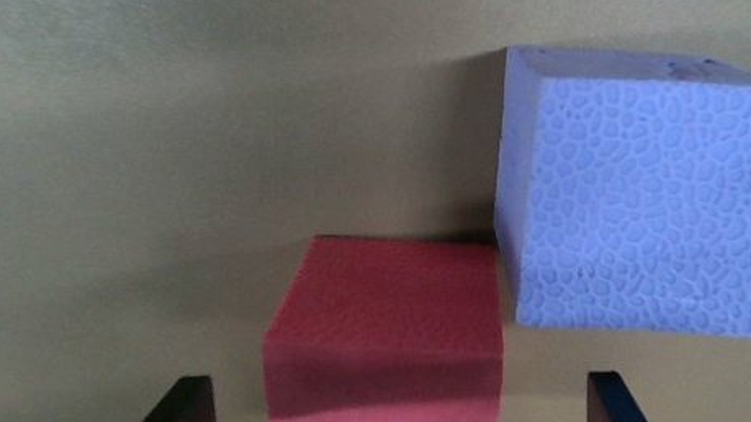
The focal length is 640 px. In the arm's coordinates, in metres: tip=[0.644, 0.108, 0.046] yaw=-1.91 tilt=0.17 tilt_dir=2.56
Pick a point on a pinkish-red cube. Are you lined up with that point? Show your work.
Pinkish-red cube: pixel (386, 403)
Going straight down, the gripper lands at: (402, 381)
Offset right in the image ≈ -0.003 m
Offset up in the image ≈ 0.002 m
Image right, in the arm's axes = (cos(yaw), sin(yaw)) = (cos(-1.91), sin(-1.91)) = (-0.333, -0.943)
Image up, in the arm's axes = (-sin(yaw), cos(yaw)) = (0.943, -0.333)
Move = offset right × image right + offset up × image up = -0.003 × (-0.333, -0.943) + 0.002 × (0.943, -0.333) = (0.003, 0.002) m
Target = tip + move = (0.644, 0.108) + (0.003, 0.002) = (0.647, 0.110) m
Length of the move = √(0.003² + 0.002²) = 0.004 m
Lined up (within 0.02 m)? 0.004 < 0.02, so yes
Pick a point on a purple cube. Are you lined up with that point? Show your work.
Purple cube: pixel (653, 192)
Going straight down, the gripper lands at: (402, 381)
Offset right in the image ≈ 0.057 m
Offset up in the image ≈ 0.056 m
Image right, in the arm's axes = (cos(yaw), sin(yaw)) = (cos(-1.91), sin(-1.91)) = (-0.333, -0.943)
Image up, in the arm's axes = (-sin(yaw), cos(yaw)) = (0.943, -0.333)
Move = offset right × image right + offset up × image up = 0.057 × (-0.333, -0.943) + 0.056 × (0.943, -0.333) = (0.034, -0.072) m
Target = tip + move = (0.644, 0.108) + (0.034, -0.072) = (0.678, 0.036) m
Length of the move = √(0.034² + (-0.072)²) = 0.080 m
Lined up (within 0.02 m)? 0.080 ≥ 0.02, so no
